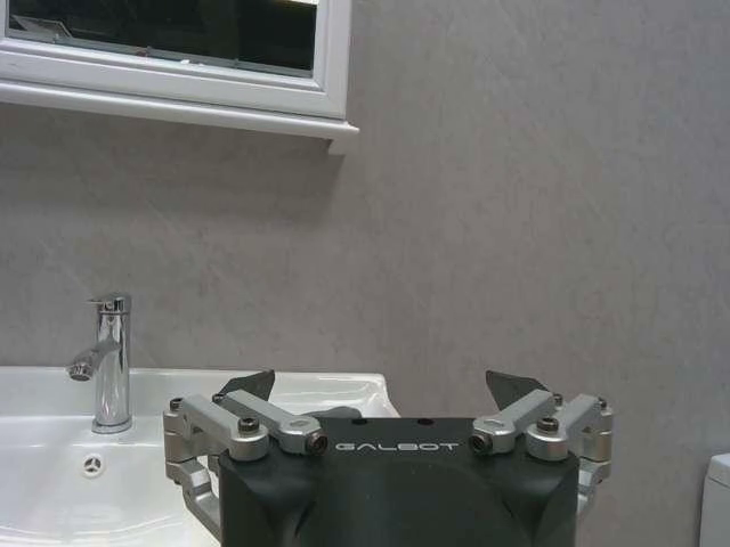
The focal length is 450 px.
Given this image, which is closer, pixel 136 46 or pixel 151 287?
pixel 136 46

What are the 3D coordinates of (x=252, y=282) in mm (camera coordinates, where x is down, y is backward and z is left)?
(10, -718, 172)

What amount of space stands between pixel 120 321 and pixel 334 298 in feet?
1.047

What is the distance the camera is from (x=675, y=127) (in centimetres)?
85.2

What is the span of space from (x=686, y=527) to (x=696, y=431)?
193 millimetres

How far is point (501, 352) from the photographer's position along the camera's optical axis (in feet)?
2.635

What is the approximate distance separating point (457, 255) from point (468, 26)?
40.1 cm

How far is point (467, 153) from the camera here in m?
0.778

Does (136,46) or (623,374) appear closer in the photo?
(136,46)

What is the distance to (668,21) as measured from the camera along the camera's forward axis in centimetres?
84.2

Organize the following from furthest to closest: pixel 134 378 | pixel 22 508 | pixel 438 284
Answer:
pixel 438 284 → pixel 134 378 → pixel 22 508

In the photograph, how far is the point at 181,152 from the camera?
0.691 m

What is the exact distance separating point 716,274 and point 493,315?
487 millimetres

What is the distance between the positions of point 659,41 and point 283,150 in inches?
29.45

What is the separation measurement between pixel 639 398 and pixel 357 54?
0.828 meters

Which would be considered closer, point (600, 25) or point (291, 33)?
point (291, 33)

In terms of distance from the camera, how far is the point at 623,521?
2.823 feet

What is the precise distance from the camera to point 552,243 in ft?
2.670

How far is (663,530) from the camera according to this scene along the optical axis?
87.6 centimetres

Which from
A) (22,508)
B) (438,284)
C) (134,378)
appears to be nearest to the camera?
(22,508)

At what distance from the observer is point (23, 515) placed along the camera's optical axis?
536 millimetres

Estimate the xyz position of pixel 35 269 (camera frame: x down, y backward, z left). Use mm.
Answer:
(-9, -660, 484)

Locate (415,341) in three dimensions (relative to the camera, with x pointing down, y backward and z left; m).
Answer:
(0.114, -0.773, -0.098)
